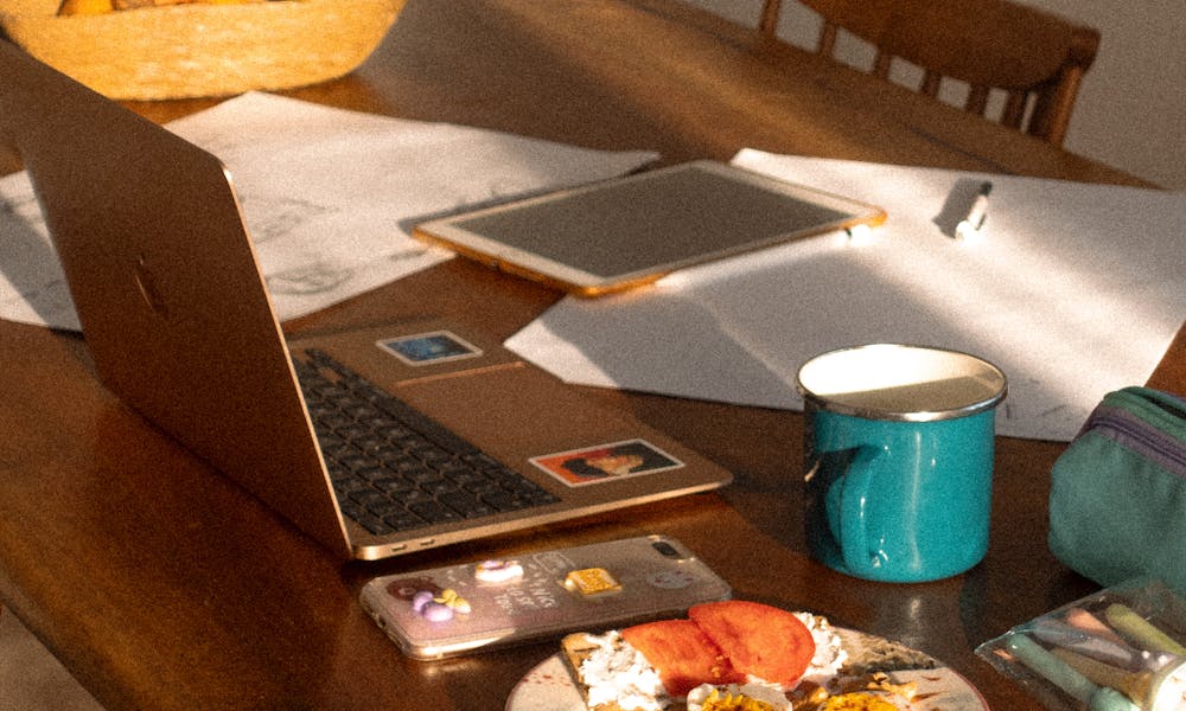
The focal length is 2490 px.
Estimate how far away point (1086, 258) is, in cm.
142.9
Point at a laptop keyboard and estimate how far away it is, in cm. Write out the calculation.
Pixel: (401, 456)
Opposite edges: (297, 376), (553, 501)
Size in the image = √((553 - 297)² + (501 - 376)²) = 285 px
Real size ≈ 12.9 cm
Depth = focal length · real size / size in the image = 2490 · 12.9 / 285 = 112.7 cm
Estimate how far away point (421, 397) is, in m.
1.20
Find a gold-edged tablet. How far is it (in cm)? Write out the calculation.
Pixel: (645, 224)
Opposite edges: (421, 238), (877, 206)
Size in the image = √((877 - 421)² + (238 - 206)²) = 457 px
Real size ≈ 26.7 cm
Depth = focal length · real size / size in the image = 2490 · 26.7 / 457 = 145.5 cm
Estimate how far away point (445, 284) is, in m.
1.39
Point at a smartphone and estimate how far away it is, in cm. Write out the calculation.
Pixel: (539, 596)
Opposite edges: (371, 614), (716, 575)
Size in the image = √((716 - 371)² + (614 - 575)²) = 347 px
Real size ≈ 14.0 cm
Depth = focal length · real size / size in the image = 2490 · 14.0 / 347 = 100.5 cm
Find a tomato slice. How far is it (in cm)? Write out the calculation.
Pixel: (758, 639)
Opposite edges: (693, 607), (809, 664)
Size in the image = √((809 - 693)² + (664 - 607)²) = 129 px
Real size ≈ 5.0 cm
Depth = focal length · real size / size in the image = 2490 · 5.0 / 129 = 96.5 cm
